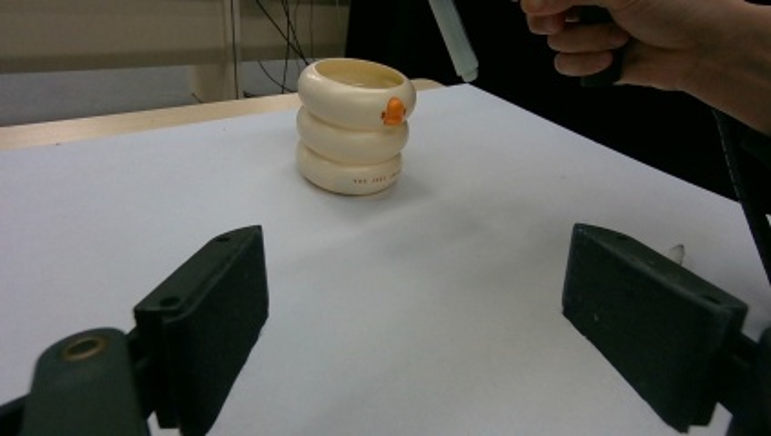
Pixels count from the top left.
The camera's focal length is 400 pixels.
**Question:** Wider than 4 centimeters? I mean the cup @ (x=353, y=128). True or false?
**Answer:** true

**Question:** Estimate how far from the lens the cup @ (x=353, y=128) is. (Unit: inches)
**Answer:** Estimated at 12.6 inches.

